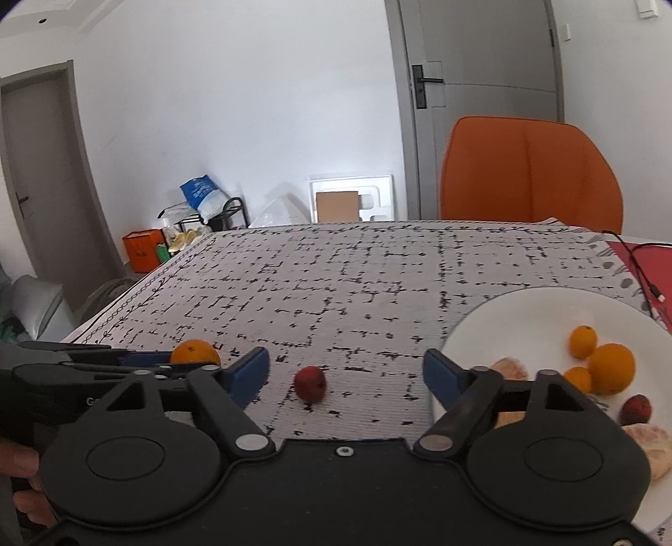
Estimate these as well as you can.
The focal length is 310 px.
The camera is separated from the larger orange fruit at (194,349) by two hundred six millimetres.
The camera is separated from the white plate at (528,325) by two hundred ten millimetres.
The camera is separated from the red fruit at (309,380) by two hundred four millimetres.
